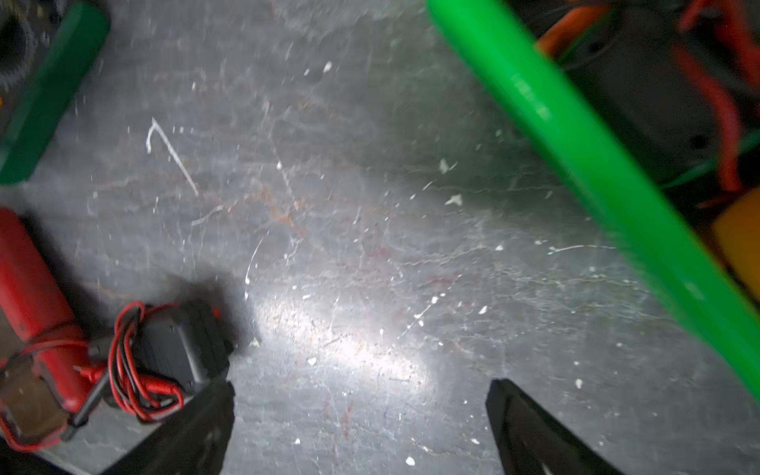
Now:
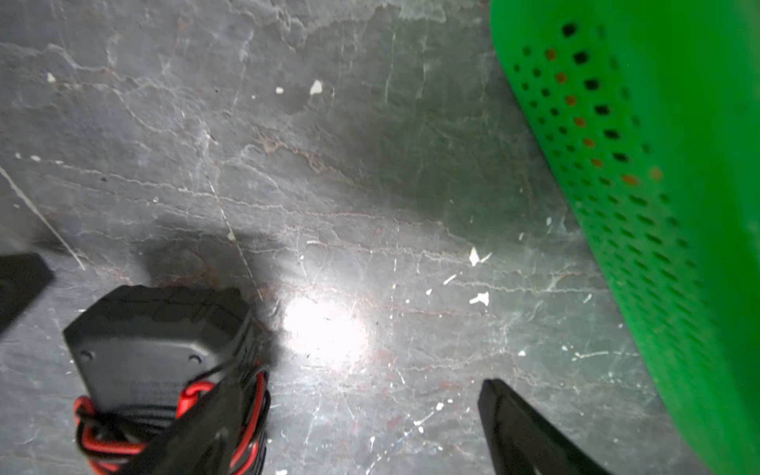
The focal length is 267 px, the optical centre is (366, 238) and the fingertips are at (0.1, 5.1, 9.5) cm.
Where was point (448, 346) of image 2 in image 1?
[433, 242]
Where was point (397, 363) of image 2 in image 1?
[394, 259]
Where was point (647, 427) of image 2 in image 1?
[652, 330]
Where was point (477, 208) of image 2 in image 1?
[440, 129]
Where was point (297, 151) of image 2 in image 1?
[317, 106]
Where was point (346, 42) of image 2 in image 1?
[343, 39]
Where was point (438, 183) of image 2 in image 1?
[409, 115]
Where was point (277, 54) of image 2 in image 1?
[305, 53]
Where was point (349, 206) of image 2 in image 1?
[351, 137]
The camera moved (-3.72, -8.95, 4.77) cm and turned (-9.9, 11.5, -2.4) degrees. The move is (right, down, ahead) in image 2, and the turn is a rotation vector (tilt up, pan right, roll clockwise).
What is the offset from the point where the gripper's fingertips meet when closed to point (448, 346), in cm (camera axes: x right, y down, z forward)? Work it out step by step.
Match in image 1: (433, 242)
Lens distortion: small
With the camera's turn undone = (433, 242) rotated by (9.9, -11.5, 2.4) degrees = (379, 198)
Disparity in y = 198 - 346 = -148 px
Pixels from centre = 198 - 238 = -40 px
Depth = (focal length * move down - pixels from centre * move ahead) / disparity = (267 * (-8.95) - (-40) * 4.77) / (-148) = (-2389.65 - (-190.8)) / (-148) = -2198.85 / (-148) = 14.9 cm
Right of the camera: about 4.6 cm
Down from the camera: about 5.6 cm
From the fingertips = (right, down, depth) - fingertips = (4.6, 5.6, 14.9) - (0.1, 5.1, 9.5) = (4.5, 0.5, 5.4) cm
Between the fingers? no
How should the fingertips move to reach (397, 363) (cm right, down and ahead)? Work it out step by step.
Match in image 1: (394, 259)
Lens distortion: small
With the camera's turn undone = (394, 259) rotated by (9.9, -11.5, 2.4) degrees = (340, 213)
Disparity in y = 213 - 363 = -150 px
Pixels from centre = 213 - 238 = -25 px
Depth = (focal length * move down - pixels from centre * move ahead) / disparity = (267 * (-8.95) - (-25) * 4.77) / (-150) = (-2389.65 - (-119.25)) / (-150) = -2270.4 / (-150) = 15.1 cm
Right of the camera: about 1.7 cm
Down from the camera: about 6.7 cm
From the fingertips = (right, down, depth) - fingertips = (1.7, 6.7, 15.1) - (0.1, 5.1, 9.5) = (1.6, 1.6, 5.6) cm
Between the fingers? no
